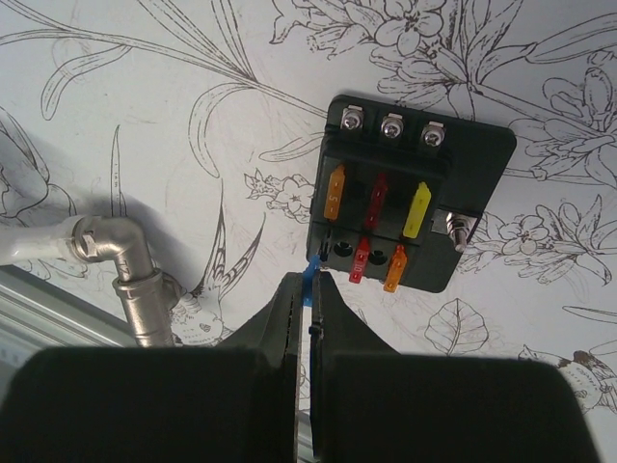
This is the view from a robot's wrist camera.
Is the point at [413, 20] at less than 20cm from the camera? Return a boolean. true
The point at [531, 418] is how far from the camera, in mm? 31mm.
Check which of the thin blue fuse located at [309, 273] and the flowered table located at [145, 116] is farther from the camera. The flowered table is the more distant one.
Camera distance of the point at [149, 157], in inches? The depth is 7.2in.
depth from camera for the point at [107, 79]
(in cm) The depth is 16.1cm.
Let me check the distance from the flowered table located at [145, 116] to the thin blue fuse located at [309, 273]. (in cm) 10.5cm
